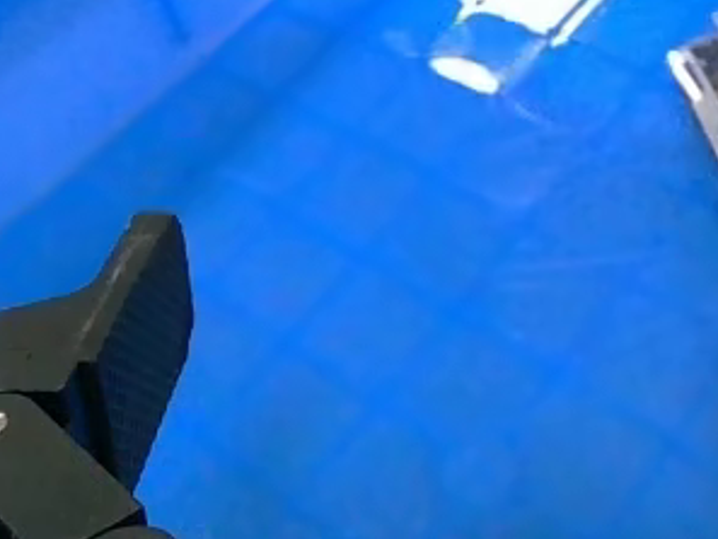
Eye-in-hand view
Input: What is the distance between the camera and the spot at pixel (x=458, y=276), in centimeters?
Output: 26.4
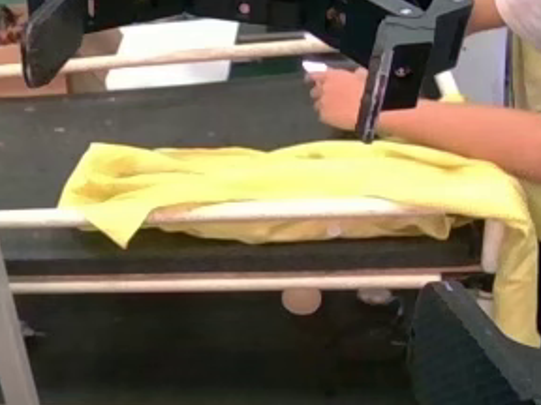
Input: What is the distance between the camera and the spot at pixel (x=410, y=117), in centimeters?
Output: 124.9
